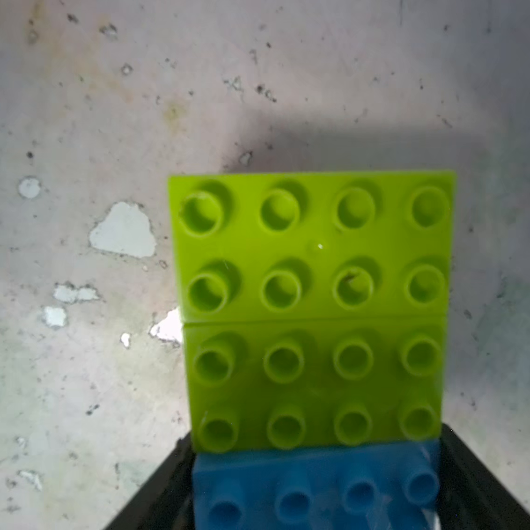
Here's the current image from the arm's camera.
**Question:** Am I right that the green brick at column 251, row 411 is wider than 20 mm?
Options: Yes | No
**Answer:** Yes

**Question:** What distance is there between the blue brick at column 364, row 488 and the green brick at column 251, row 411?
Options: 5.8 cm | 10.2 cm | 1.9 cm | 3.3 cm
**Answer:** 3.3 cm

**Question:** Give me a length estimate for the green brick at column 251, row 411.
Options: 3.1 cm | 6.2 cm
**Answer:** 6.2 cm

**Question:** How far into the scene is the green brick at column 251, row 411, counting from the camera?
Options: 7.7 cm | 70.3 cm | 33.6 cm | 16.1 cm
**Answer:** 7.7 cm

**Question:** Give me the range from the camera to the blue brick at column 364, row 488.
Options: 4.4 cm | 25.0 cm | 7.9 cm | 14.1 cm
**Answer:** 7.9 cm

